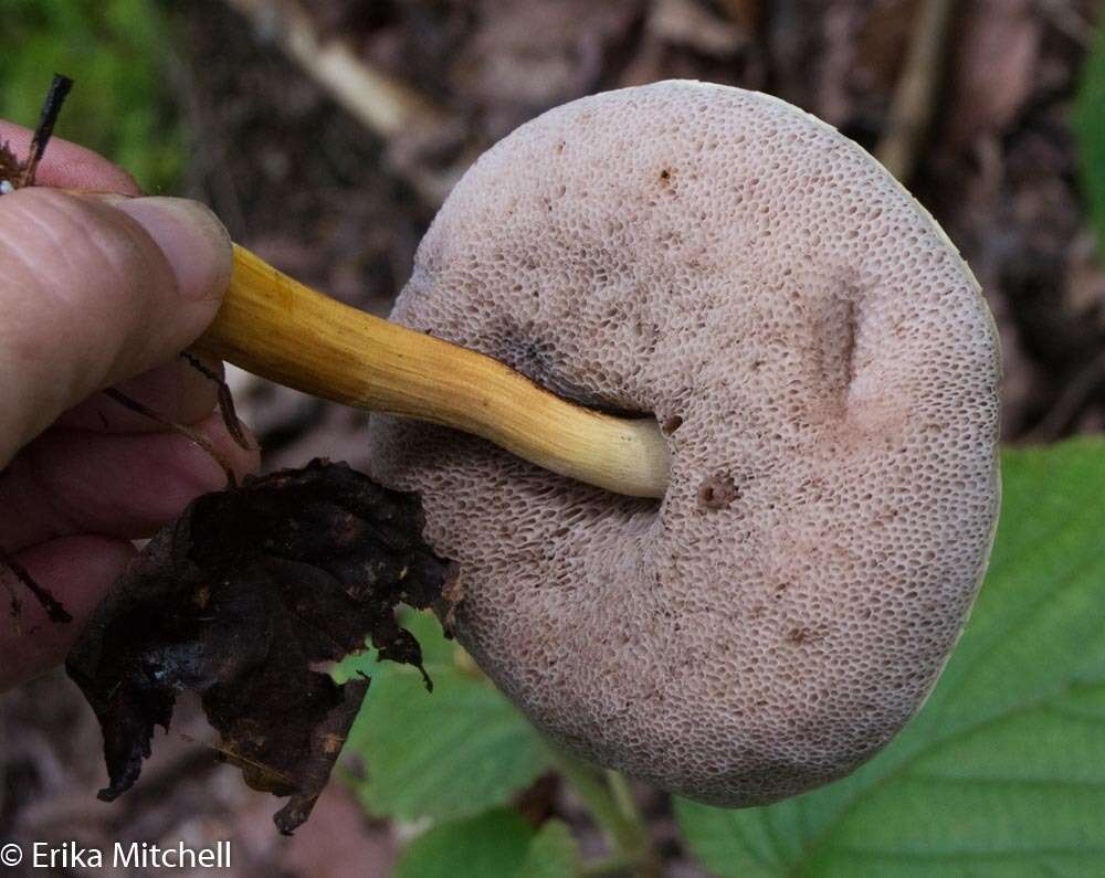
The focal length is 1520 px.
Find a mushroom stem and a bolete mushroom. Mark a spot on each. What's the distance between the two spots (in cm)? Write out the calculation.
Mushroom stem: at (422, 381), depth ≈ 22.9 cm
Bolete mushroom: at (745, 413), depth ≈ 21.7 cm
Difference in the image plane ≈ 4.7 cm
Depth difference = 22.9 - 21.7 = 1.2 cm
Distance = √(difference in the image plane² + depth difference²) = √(4.7² + 1.2²) = 4.9 cm
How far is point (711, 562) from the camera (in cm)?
21.9
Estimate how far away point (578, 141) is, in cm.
22.3
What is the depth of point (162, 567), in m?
0.218
